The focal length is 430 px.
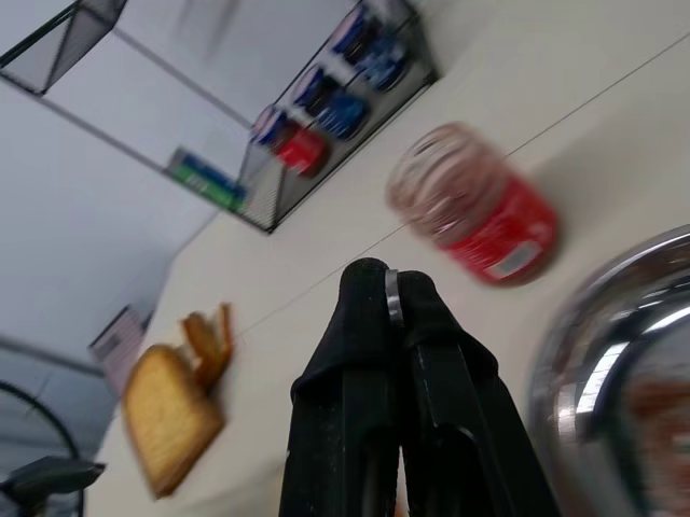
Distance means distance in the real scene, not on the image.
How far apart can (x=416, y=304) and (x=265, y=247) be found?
508 mm

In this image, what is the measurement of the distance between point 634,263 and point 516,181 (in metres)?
0.063

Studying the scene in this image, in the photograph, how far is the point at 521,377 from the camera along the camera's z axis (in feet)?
0.686

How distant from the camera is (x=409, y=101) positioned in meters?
0.444

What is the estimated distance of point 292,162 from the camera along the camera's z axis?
1.771 feet

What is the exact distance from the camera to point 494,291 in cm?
25.5

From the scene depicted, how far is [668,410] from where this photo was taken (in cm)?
15.7

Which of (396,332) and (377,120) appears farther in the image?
(377,120)

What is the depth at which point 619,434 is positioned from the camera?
165 millimetres

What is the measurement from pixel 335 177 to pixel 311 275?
0.445 feet

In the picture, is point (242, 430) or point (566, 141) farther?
point (242, 430)

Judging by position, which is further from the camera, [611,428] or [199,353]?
[199,353]

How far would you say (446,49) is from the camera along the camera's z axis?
0.436m

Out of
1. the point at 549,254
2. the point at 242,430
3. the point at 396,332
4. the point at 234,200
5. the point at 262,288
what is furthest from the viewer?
the point at 234,200

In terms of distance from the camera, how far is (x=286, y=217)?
56.2cm

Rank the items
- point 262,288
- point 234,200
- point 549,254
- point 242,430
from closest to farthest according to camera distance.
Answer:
1. point 549,254
2. point 242,430
3. point 262,288
4. point 234,200

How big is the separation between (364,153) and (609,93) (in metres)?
0.256

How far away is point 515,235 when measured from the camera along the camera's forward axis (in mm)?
212

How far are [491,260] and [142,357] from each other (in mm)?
422

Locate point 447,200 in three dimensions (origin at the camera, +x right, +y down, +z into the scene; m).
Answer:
(0.051, -0.028, 0.201)

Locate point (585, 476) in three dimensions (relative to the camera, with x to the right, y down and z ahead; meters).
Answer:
(0.097, 0.085, 0.167)

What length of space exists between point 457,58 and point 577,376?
33.4 centimetres

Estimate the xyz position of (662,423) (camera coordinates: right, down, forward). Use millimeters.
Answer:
(119, 61, 157)
